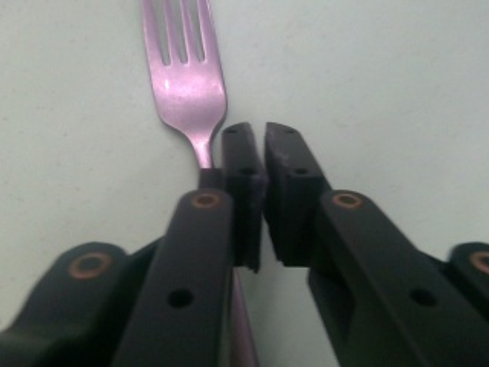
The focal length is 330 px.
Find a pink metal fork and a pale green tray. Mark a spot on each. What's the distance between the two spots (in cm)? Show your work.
Pink metal fork: pixel (185, 84), depth ≈ 11.5 cm
Pale green tray: pixel (408, 92), depth ≈ 13.0 cm
Difference in the image plane ≈ 8.6 cm
Depth difference = 13.0 - 11.5 = 1.5 cm
Straight-line distance = √(difference in the image plane² + depth difference²) = √(8.6² + 1.5²) = 8.7 cm
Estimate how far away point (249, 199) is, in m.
0.084
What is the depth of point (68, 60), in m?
0.111
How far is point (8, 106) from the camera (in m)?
0.107
